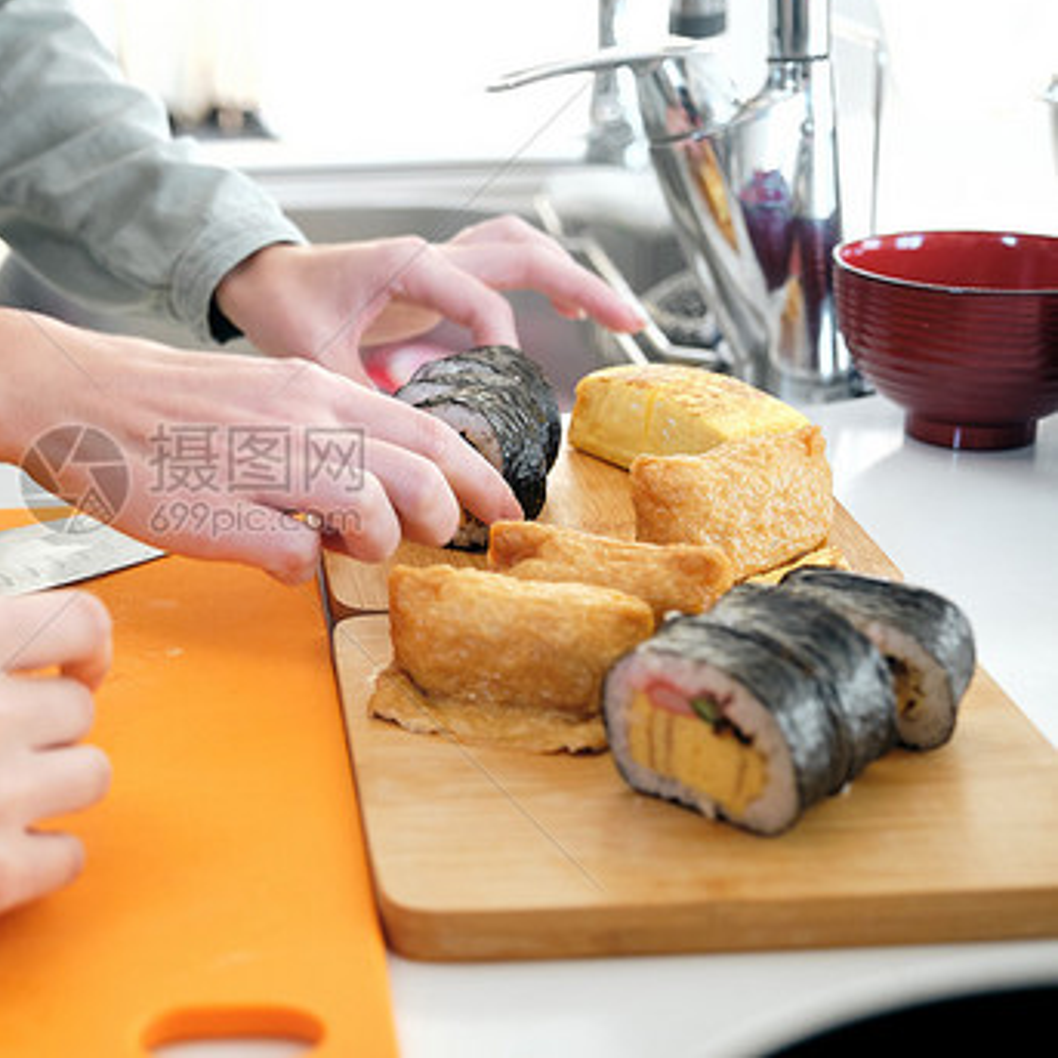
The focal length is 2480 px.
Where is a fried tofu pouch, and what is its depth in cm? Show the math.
Pixel: (504, 655)
Edges: (396, 649), (643, 640)
Size in the image = √((643 − 396)² + (649 − 640)²) = 247 px
Physical size ≈ 6.9 cm
Distance from the camera = focal length × physical size ÷ size in the image = 2480 × 6.9 ÷ 247 = 69.3 cm
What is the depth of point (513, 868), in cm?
62.5
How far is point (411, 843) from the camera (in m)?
0.64
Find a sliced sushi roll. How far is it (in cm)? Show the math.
Pixel: (723, 726)
Edges: (609, 670), (843, 785)
Size in the image = √((843 − 609)² + (785 − 670)²) = 261 px
Physical size ≈ 6.6 cm
Distance from the camera = focal length × physical size ÷ size in the image = 2480 × 6.6 ÷ 261 = 62.7 cm
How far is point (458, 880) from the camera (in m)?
0.62
